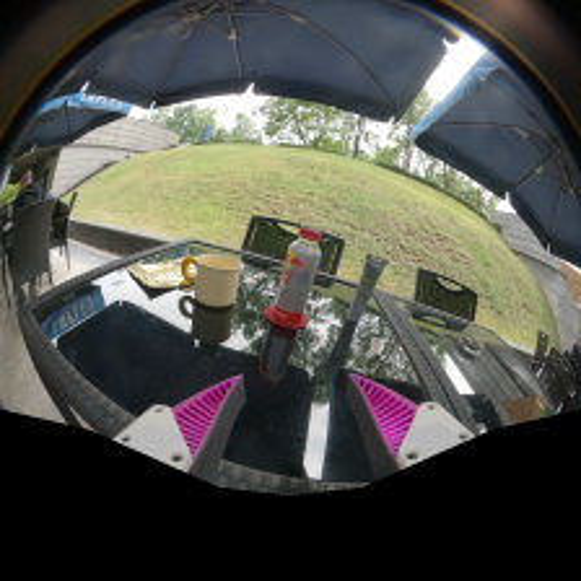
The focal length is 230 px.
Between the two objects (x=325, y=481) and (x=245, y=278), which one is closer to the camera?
(x=325, y=481)

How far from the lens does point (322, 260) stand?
105.7 centimetres

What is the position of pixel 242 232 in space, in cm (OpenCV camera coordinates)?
(-69.2, -82.5, 312.3)

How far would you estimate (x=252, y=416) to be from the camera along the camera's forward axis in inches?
8.59

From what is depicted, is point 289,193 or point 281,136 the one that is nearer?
point 289,193

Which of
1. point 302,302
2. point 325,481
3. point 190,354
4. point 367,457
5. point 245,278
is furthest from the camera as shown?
point 245,278

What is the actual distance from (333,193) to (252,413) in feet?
13.466

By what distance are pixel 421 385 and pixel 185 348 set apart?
0.396 meters

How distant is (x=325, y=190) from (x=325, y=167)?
803 mm

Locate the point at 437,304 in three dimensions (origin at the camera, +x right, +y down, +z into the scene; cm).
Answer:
(72.3, 7.4, 95.5)

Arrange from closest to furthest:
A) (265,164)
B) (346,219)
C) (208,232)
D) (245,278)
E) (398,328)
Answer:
(398,328) < (245,278) < (208,232) < (346,219) < (265,164)

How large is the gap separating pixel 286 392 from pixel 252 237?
92.4 centimetres

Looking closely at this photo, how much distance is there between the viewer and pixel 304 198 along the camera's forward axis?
3624 mm

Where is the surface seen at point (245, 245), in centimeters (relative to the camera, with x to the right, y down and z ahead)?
(-22.4, -21.9, 108.0)

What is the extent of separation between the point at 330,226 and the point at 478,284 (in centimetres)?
318.1

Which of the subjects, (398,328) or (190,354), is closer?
(190,354)

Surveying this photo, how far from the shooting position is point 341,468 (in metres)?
0.171

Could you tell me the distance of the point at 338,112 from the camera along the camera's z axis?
3.667 m

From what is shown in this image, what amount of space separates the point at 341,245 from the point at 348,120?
445.7 cm

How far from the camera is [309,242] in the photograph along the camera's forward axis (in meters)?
0.383

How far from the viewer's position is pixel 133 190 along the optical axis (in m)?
3.399

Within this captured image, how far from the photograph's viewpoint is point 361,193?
387.9 centimetres

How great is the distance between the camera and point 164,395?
7.94 inches
